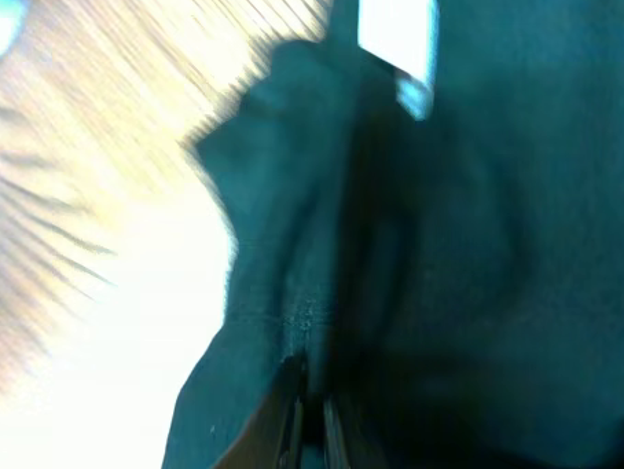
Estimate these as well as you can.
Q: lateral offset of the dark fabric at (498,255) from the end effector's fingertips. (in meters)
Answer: right by 0.07 m
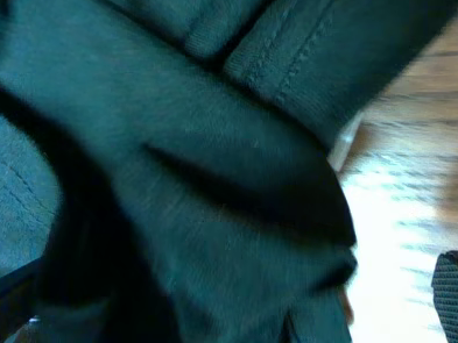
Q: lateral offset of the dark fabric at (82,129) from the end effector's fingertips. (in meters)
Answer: left by 0.05 m
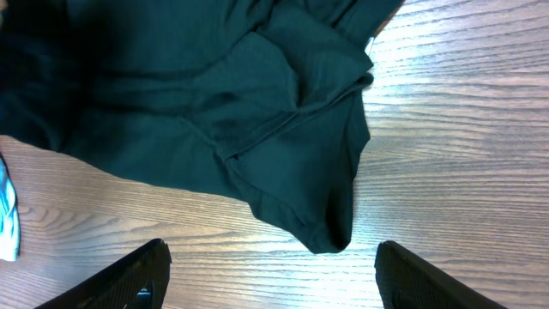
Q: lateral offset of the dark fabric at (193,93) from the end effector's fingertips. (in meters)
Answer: left by 0.09 m
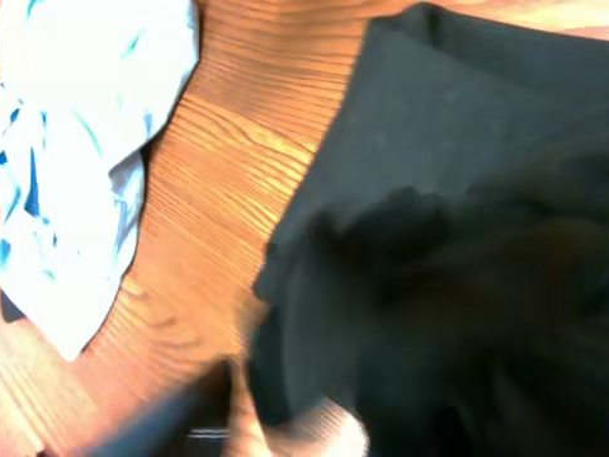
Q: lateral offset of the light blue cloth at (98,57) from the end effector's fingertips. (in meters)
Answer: left by 0.21 m
